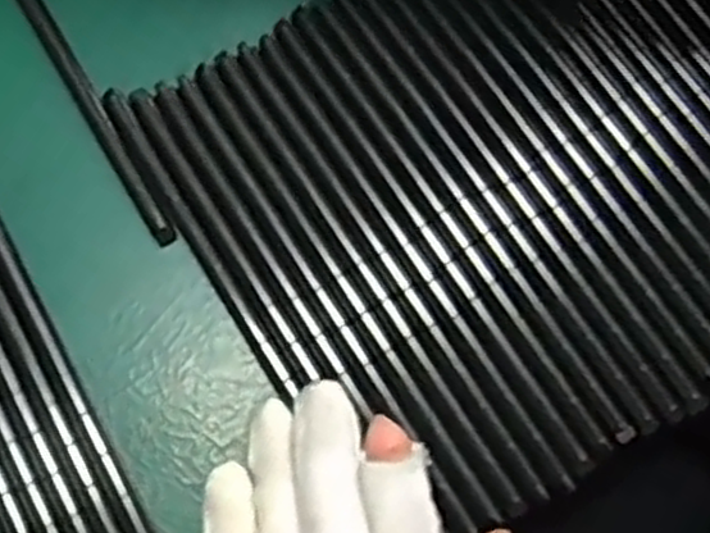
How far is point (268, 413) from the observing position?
0.945ft

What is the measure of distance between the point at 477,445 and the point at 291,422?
0.06 meters

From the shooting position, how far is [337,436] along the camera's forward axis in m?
0.28

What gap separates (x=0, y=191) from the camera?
1.511ft

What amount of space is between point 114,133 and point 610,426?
18.2 cm

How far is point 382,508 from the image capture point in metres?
0.26

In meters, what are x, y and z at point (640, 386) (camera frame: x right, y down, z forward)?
(0.086, 0.036, 0.299)

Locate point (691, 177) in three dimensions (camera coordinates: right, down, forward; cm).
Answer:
(10.8, -2.9, 31.5)

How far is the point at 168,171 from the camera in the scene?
306mm

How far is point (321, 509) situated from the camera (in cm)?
26.6

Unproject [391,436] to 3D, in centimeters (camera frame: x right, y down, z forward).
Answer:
(1.0, 4.9, 27.6)

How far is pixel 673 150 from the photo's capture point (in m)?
0.32

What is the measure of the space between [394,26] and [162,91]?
0.08 metres

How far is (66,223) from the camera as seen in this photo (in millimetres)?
472

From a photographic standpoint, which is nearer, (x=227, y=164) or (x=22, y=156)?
(x=227, y=164)

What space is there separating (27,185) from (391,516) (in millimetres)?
295

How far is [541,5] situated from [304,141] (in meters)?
0.10

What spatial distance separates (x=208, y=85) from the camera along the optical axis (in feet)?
1.02

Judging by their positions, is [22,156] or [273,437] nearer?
[273,437]

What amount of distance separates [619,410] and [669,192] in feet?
0.24
